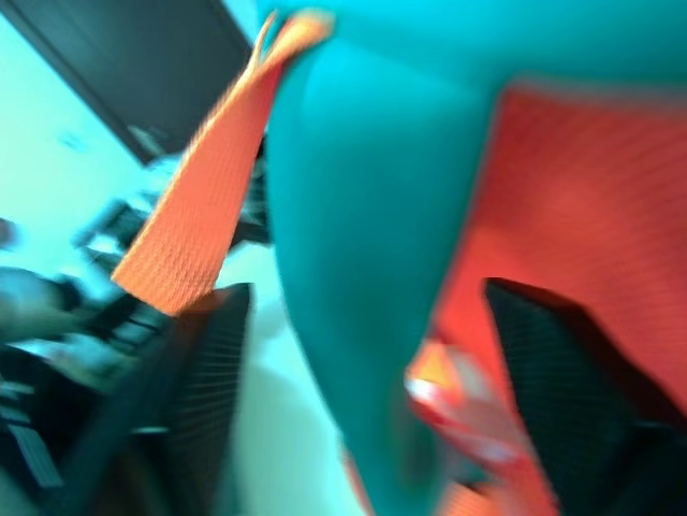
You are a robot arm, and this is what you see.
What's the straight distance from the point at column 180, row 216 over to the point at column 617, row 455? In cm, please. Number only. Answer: 9.1
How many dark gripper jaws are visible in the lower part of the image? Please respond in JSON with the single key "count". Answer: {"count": 2}
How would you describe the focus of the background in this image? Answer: Heavily blurred
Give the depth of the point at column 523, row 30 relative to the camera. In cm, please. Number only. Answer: 8.1
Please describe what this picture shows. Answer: The picture shows a close view of a teal and red item with an orange ribbed strap, with dark gripper jaws in the foreground and a pale surface behind.
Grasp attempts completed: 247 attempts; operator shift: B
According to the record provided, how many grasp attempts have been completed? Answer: A total of 247 grasp attempts have been completed.
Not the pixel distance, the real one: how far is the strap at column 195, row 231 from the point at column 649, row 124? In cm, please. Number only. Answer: 10.3
